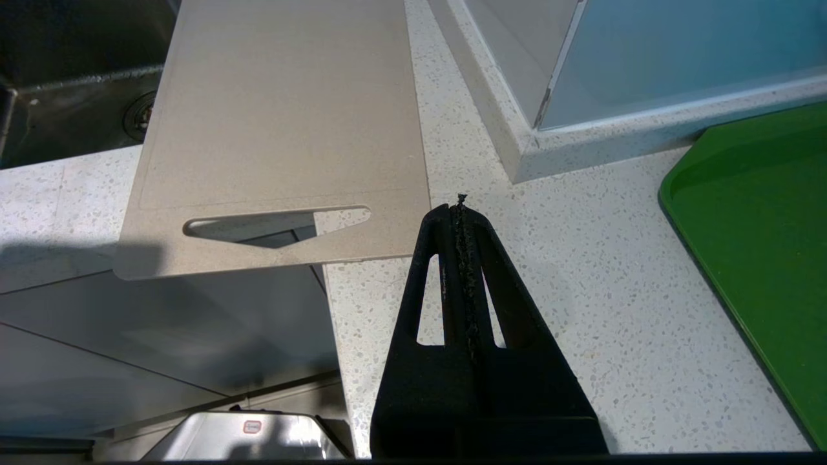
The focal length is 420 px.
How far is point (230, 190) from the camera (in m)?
0.347
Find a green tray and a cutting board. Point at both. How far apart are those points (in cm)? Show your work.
Green tray: pixel (745, 185), depth ≈ 35.7 cm
Cutting board: pixel (282, 136), depth ≈ 37.4 cm
Offset in the image plane ≈ 41.0 cm
Depth offset = 37.4 - 35.7 = 1.7 cm
Straight-line distance = sqrt(offset in the image plane^2 + depth offset^2) = sqrt(41.0^2 + 1.7^2) = 41.0 cm
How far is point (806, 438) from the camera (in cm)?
26.2
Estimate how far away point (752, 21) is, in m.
0.277
